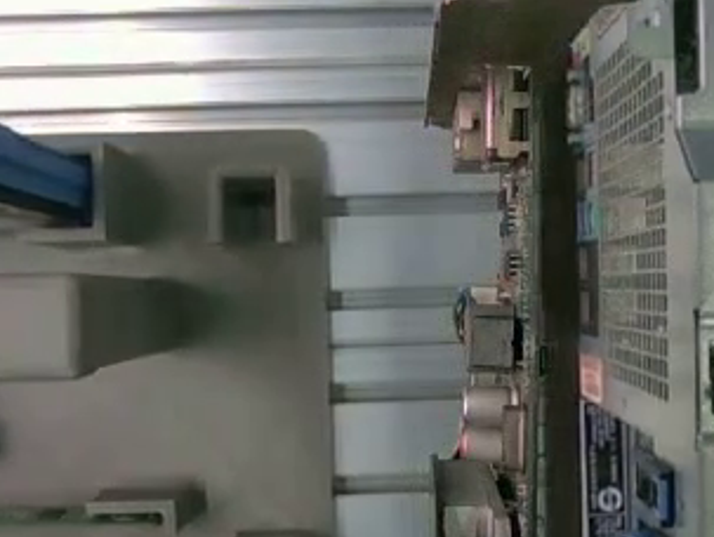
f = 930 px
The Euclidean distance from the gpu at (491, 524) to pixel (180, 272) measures 28 cm.
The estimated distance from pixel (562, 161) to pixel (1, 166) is 21 cm.
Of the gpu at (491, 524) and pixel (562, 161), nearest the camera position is the gpu at (491, 524).
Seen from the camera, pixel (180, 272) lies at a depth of 40 cm.
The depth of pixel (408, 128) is 40 cm.
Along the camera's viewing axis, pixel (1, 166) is 29 cm out.
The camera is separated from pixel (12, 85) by 41 cm.
